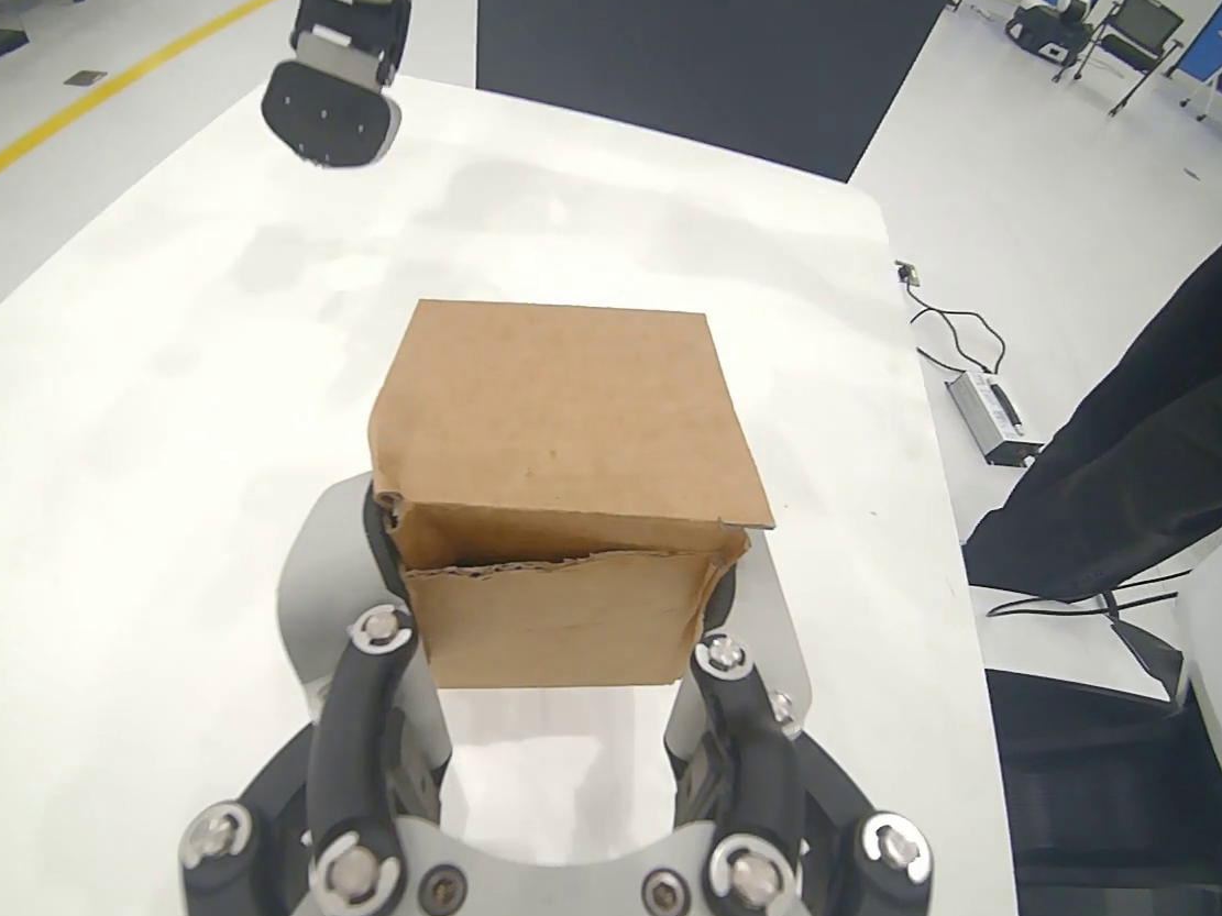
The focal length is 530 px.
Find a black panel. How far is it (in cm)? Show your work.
Position in the image: (682, 37)
Opposite edges: (476, 60), (915, 60)
Size in pixels = 915 - 476 = 439 px
True size: about 75.1 cm
Distance from the camera = focal length * true size / size in pixels = 530 * 75.1 / 439 = 90.7 cm
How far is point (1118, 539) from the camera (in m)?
0.608
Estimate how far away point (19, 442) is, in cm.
25.5
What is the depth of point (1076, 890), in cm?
52.6
